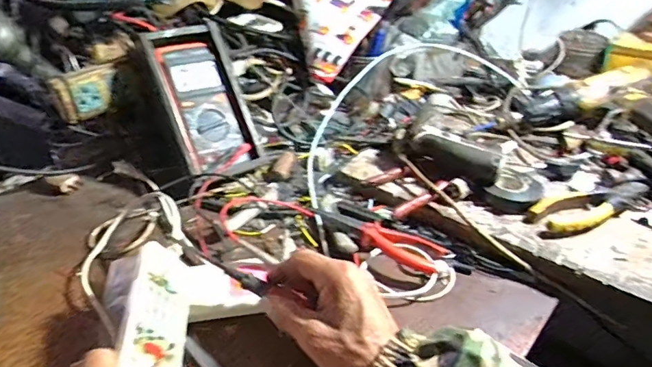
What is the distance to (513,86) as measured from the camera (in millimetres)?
775

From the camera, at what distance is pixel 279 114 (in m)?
0.770

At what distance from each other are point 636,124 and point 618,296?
11.33 inches

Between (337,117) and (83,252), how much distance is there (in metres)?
0.421

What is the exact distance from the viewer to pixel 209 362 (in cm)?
38.5

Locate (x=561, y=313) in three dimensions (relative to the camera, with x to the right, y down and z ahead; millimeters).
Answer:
(240, 133, 487)

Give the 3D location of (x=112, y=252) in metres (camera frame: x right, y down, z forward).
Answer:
(-0.230, 0.075, 0.492)

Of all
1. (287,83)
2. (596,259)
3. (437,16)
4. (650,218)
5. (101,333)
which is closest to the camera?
(101,333)

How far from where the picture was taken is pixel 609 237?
1.677 feet

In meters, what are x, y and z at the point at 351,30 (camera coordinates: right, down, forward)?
(0.040, -0.244, 0.740)

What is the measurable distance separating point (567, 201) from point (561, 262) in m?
0.100

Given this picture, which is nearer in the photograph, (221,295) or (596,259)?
(221,295)

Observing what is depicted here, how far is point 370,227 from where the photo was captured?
0.509 m

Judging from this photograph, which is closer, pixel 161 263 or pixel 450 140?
pixel 161 263

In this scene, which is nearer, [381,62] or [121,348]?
[121,348]

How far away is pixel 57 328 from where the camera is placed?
1.343 feet

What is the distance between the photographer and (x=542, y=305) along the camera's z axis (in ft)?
1.567

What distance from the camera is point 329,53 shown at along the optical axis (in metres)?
0.730

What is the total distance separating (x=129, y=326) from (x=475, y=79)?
68.0 cm

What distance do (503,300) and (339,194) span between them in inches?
8.89

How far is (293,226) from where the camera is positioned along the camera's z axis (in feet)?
1.776

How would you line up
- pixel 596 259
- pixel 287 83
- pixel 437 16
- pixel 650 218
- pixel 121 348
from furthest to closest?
1. pixel 437 16
2. pixel 287 83
3. pixel 650 218
4. pixel 596 259
5. pixel 121 348

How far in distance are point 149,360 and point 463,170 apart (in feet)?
1.308
